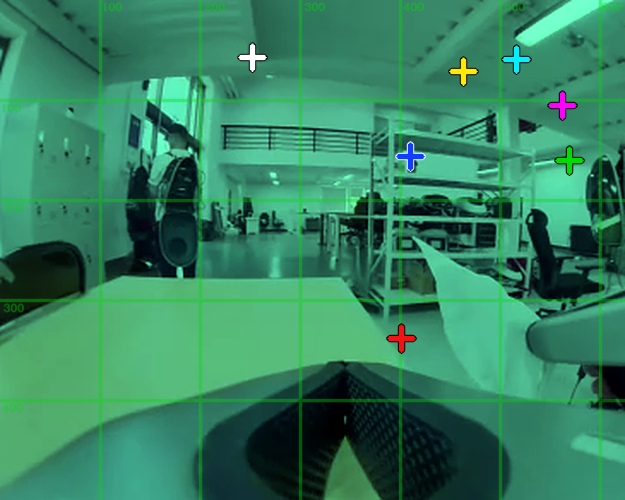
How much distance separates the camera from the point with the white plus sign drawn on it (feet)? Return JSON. {"estimate_ft": 7}
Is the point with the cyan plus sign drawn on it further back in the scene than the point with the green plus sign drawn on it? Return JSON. {"estimate": false}
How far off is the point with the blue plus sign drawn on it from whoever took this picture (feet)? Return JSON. {"estimate_ft": 7}
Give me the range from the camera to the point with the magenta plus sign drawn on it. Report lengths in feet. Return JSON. {"estimate_ft": 8}
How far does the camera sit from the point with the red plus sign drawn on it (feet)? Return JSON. {"estimate_ft": 6}
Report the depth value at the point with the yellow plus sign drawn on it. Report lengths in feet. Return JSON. {"estimate_ft": 8}
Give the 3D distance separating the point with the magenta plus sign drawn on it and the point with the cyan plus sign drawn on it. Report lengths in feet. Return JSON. {"estimate_ft": 5}
